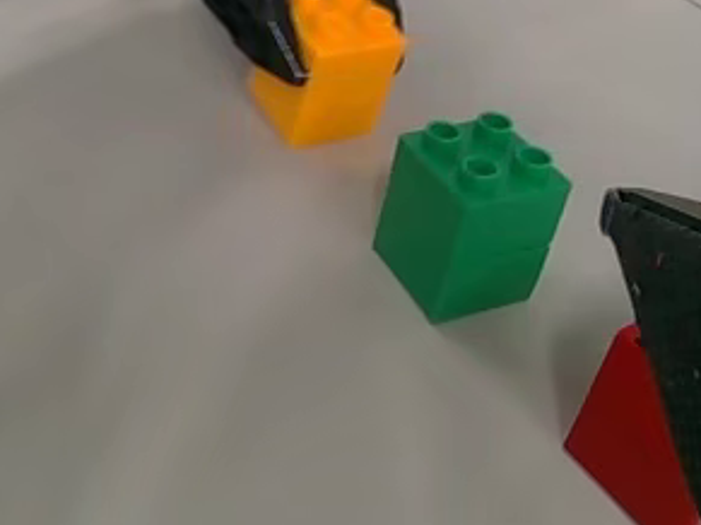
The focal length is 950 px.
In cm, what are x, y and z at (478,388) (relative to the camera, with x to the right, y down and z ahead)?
(3.0, 2.9, 23.5)

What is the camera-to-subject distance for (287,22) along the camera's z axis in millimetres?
275

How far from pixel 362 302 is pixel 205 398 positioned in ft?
0.174

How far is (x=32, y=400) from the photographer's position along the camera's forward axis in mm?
206

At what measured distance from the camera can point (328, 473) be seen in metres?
0.208

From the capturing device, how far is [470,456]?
219 mm

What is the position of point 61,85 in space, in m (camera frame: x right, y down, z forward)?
(-0.093, -0.057, 0.296)

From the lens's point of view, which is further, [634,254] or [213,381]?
[213,381]

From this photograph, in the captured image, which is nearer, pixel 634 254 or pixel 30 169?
pixel 634 254

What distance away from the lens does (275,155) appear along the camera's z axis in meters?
0.288

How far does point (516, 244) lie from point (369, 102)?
0.076 metres

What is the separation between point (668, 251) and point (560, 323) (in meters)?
0.164

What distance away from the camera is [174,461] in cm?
20.3

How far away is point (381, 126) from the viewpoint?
311 millimetres

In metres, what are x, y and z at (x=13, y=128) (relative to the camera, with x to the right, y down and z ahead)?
(-0.102, -0.040, 0.276)

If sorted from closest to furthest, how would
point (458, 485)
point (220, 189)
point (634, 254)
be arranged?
point (634, 254) < point (458, 485) < point (220, 189)

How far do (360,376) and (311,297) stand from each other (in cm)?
2.7

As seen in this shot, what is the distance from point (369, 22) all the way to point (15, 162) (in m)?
0.111

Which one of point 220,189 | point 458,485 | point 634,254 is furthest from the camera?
point 220,189

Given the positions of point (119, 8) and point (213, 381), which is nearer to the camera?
point (213, 381)

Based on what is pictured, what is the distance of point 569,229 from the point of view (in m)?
0.288

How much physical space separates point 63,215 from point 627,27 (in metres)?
0.259

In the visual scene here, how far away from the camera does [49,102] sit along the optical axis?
0.288 metres
